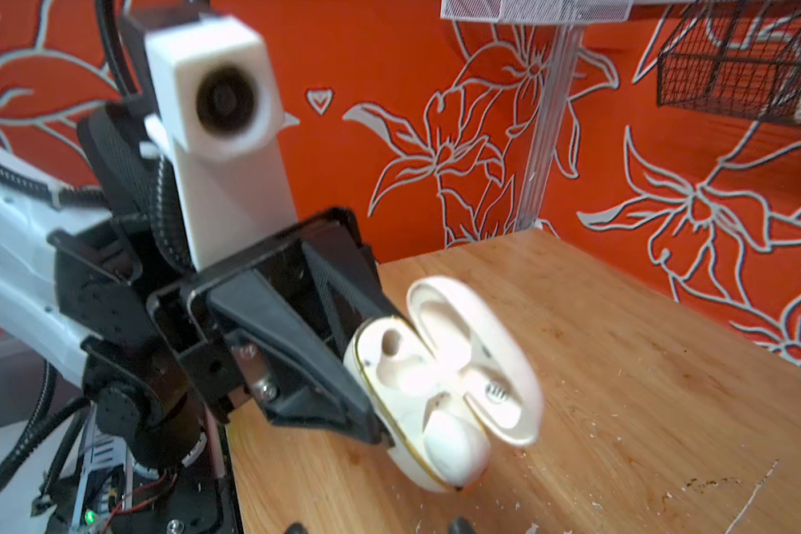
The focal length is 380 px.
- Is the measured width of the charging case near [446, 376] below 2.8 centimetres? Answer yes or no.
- no
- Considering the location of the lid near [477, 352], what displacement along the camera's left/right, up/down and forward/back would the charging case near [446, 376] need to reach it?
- 0.9 centimetres to the right / 0.7 centimetres up / 0.3 centimetres back
